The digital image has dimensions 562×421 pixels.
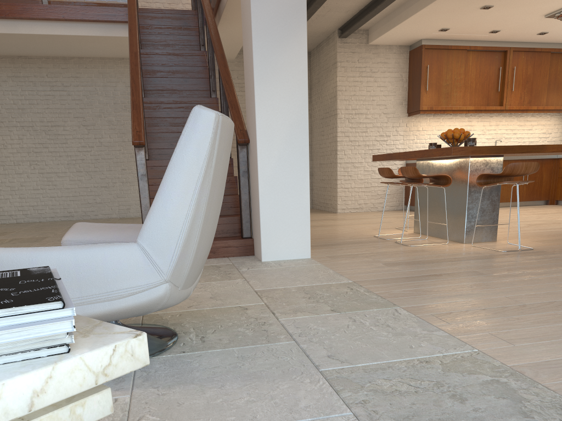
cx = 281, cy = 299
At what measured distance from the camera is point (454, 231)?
493cm

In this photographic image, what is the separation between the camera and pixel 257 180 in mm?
4054

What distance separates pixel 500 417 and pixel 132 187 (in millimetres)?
8930

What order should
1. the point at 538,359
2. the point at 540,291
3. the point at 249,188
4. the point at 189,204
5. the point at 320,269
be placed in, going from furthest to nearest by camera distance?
the point at 249,188
the point at 320,269
the point at 540,291
the point at 538,359
the point at 189,204

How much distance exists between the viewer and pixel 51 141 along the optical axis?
28.7 feet

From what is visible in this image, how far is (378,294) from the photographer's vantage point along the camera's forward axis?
2.96 meters

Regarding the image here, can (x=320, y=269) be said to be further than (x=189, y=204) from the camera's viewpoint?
Yes

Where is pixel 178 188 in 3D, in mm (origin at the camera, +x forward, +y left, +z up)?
(1738, 374, 405)

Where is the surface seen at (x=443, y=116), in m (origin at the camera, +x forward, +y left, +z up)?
(8.74, -2.96, 3.35)

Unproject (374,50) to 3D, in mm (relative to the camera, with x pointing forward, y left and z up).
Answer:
(8173, -1598, 4256)

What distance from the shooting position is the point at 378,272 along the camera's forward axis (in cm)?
358

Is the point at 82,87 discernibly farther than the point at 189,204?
Yes

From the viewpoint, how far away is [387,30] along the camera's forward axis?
744cm

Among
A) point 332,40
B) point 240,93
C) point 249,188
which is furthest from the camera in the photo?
point 240,93

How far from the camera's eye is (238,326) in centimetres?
242

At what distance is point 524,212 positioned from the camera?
779cm

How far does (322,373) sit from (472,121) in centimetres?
864

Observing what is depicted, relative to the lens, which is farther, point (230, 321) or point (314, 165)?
point (314, 165)

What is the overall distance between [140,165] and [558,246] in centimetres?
386

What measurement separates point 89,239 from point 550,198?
9.06 meters

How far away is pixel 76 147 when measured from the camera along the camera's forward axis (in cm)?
886

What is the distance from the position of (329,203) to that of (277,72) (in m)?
5.33

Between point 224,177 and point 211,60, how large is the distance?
180 inches
